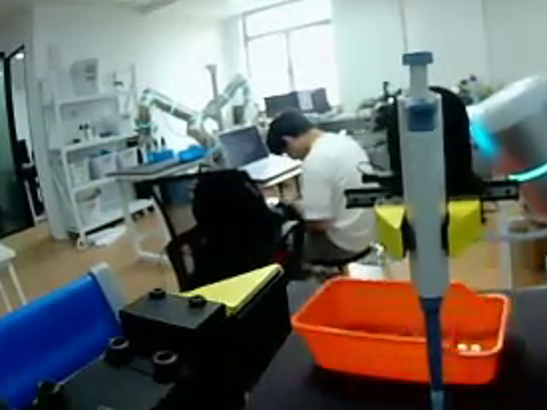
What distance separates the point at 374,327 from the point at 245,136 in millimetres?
1934

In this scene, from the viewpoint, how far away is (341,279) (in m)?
0.701

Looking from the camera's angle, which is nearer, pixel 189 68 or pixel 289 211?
pixel 289 211

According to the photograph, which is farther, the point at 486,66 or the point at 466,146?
the point at 486,66

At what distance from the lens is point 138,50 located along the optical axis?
5.088 m

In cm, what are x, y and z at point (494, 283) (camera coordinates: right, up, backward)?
(117.1, -47.7, -208.7)

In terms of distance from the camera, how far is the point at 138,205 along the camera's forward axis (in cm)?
501.9

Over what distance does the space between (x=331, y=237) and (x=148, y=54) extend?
4317 millimetres

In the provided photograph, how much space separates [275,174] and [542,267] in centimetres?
156.3

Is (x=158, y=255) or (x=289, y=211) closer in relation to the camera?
(x=289, y=211)

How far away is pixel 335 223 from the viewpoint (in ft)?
6.266

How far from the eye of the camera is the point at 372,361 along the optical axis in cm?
55.0

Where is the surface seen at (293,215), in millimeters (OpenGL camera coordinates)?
(94, -51, -2026)

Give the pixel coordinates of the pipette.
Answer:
[426,196]

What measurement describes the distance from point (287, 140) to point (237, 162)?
0.470 meters

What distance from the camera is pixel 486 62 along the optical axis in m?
4.311

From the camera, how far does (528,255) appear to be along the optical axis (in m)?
2.099

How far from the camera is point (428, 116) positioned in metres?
0.211
